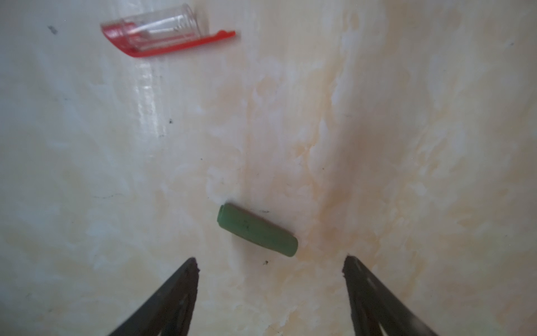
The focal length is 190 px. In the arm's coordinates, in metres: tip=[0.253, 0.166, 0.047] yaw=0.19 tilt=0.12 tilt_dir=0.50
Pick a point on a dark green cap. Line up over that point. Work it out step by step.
Dark green cap: pixel (258, 230)
Where the gripper would land: (264, 225)
Offset right in the picture ≈ -0.004 m
Offset up in the picture ≈ -0.002 m
Picture right, in the arm's axes = (cos(yaw), sin(yaw)) = (cos(0.19), sin(0.19)) = (0.982, 0.189)
Picture up, in the arm's axes = (-sin(yaw), cos(yaw)) = (-0.189, 0.982)
Move = offset right * picture right + offset up * picture up = -0.004 * (0.982, 0.189) + (-0.002) * (-0.189, 0.982) = (-0.004, -0.003) m
Goal = tip + move = (0.253, 0.166) + (-0.004, -0.003) = (0.249, 0.163) m
Length of the move = sqrt((-0.004)^2 + (-0.003)^2) = 0.005 m
Lined up to begin with (within 0.02 m)? 0.005 < 0.02, so yes
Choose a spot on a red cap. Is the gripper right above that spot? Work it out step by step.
Red cap: pixel (162, 31)
Where the gripper would land: (264, 225)
Offset right in the picture ≈ -0.042 m
Offset up in the picture ≈ 0.098 m
Picture right, in the arm's axes = (cos(yaw), sin(yaw)) = (cos(0.19), sin(0.19)) = (0.982, 0.189)
Picture up, in the arm's axes = (-sin(yaw), cos(yaw)) = (-0.189, 0.982)
Move = offset right * picture right + offset up * picture up = -0.042 * (0.982, 0.189) + 0.098 * (-0.189, 0.982) = (-0.060, 0.088) m
Goal = tip + move = (0.253, 0.166) + (-0.060, 0.088) = (0.193, 0.254) m
Length of the move = sqrt((-0.060)^2 + 0.088^2) = 0.107 m
Lined up (within 0.02 m)? 0.107 >= 0.02, so no
